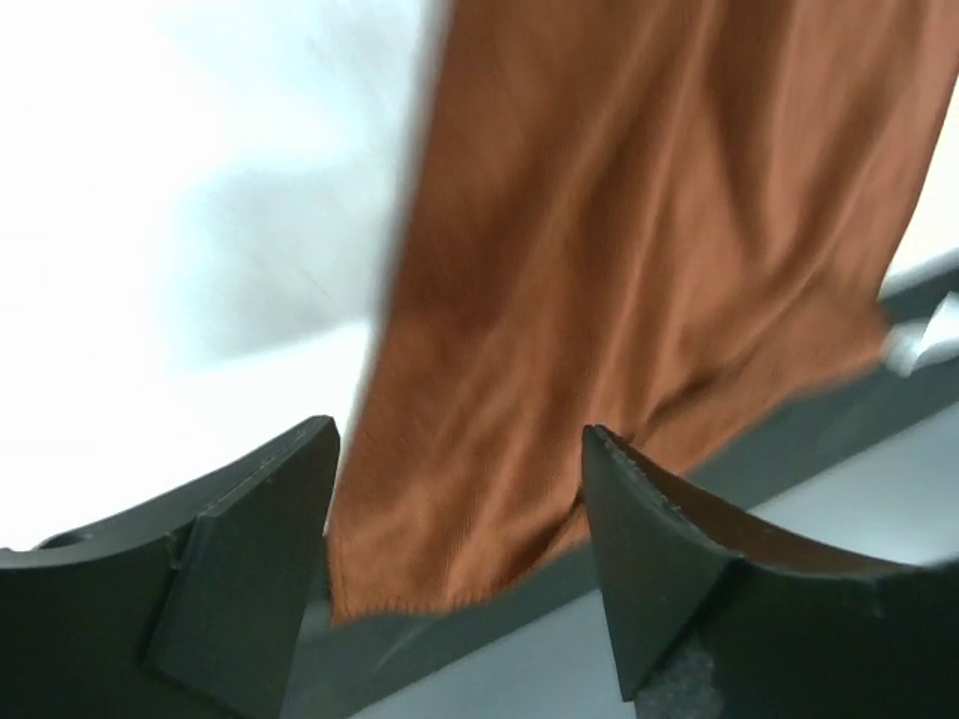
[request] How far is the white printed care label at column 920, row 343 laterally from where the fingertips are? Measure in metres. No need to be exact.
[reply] Right by 0.25 metres
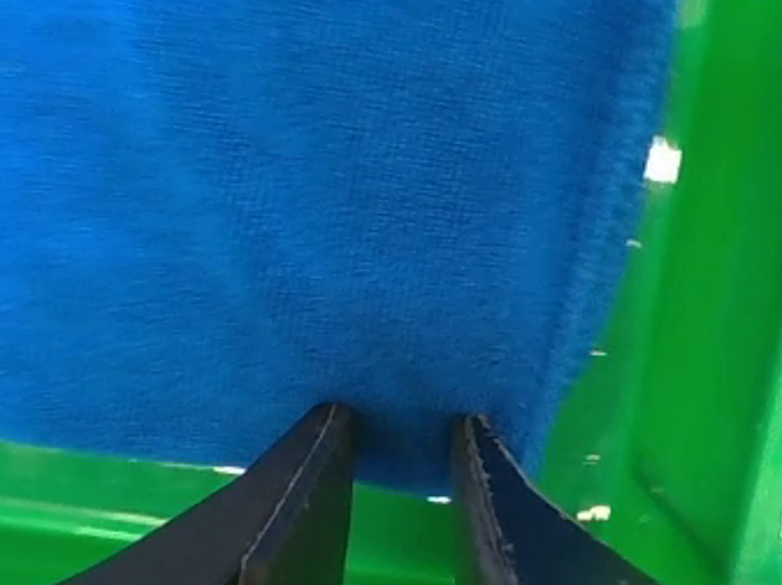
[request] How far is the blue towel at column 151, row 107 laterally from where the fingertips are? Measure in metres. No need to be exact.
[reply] Left by 0.04 metres
